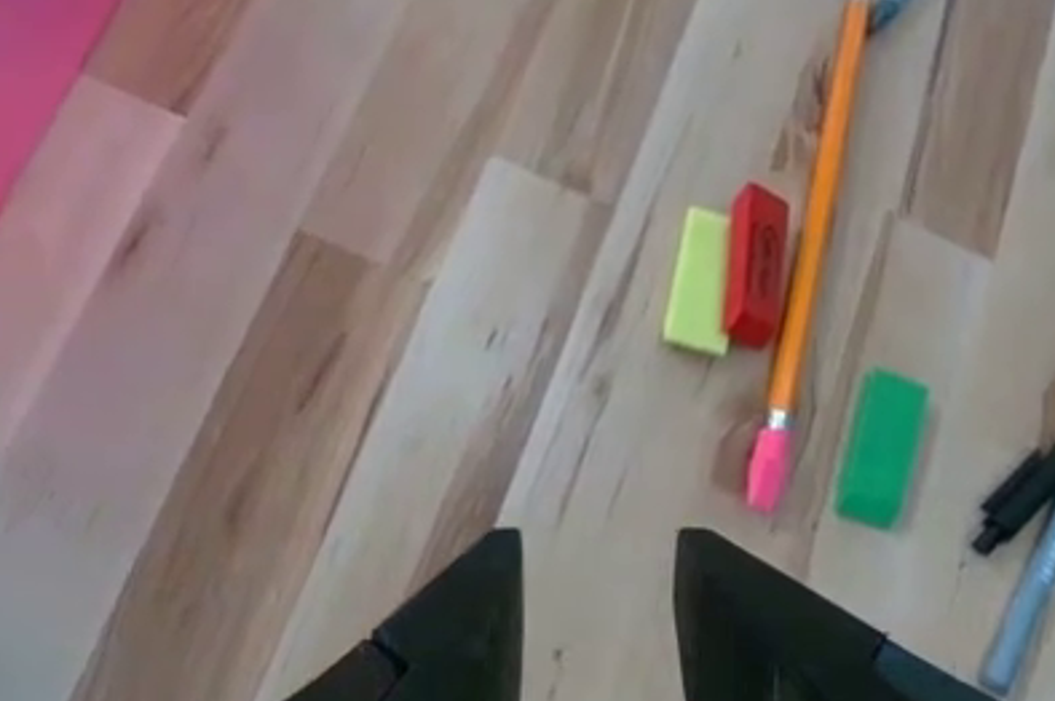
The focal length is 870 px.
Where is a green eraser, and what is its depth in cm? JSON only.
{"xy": [882, 442], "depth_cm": 28.0}
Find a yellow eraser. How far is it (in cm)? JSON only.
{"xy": [694, 284], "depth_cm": 28.0}
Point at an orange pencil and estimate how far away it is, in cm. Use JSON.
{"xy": [820, 202], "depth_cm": 29.3}
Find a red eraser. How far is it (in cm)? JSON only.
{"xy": [756, 263], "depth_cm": 27.5}
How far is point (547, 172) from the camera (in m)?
0.283
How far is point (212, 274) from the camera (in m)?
0.257
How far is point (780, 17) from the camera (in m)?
0.312
